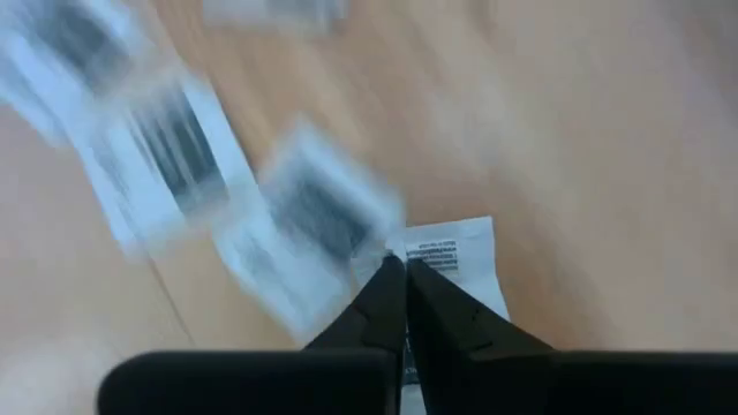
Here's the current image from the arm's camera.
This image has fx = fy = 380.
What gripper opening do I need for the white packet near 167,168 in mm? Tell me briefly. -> Around 53 mm, I'd say.
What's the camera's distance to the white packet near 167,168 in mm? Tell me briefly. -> I'd say 127 mm.
